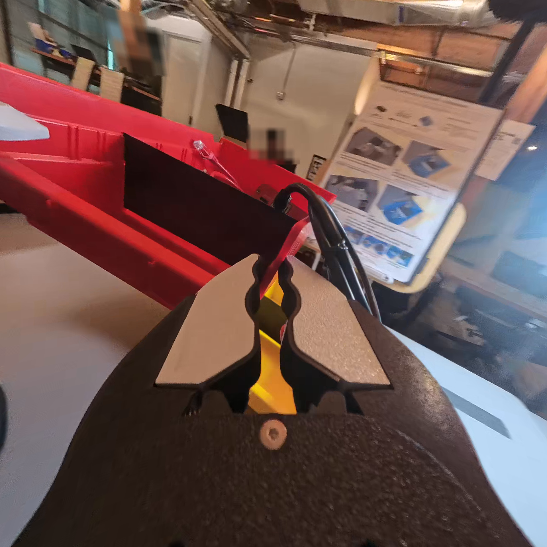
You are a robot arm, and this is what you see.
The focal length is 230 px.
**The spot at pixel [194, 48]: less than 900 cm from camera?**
Yes.

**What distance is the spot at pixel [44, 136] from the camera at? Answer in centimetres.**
Looks like 15.6 cm.

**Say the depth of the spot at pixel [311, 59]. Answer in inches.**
The camera is 159.0 in from the spot at pixel [311, 59].

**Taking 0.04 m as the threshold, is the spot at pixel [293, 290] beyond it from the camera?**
Yes.

